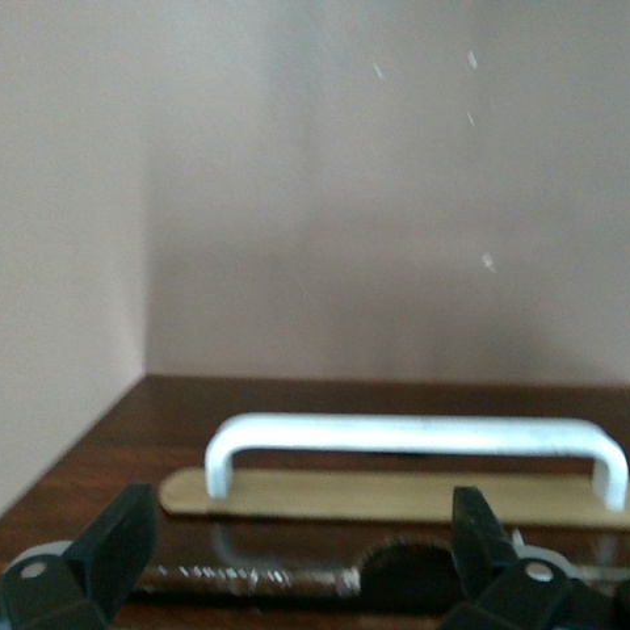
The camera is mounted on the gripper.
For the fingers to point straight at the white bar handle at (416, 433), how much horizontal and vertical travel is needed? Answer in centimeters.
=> right by 4.3 cm, up by 1.3 cm
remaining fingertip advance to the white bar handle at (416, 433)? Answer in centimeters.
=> around 4.3 cm
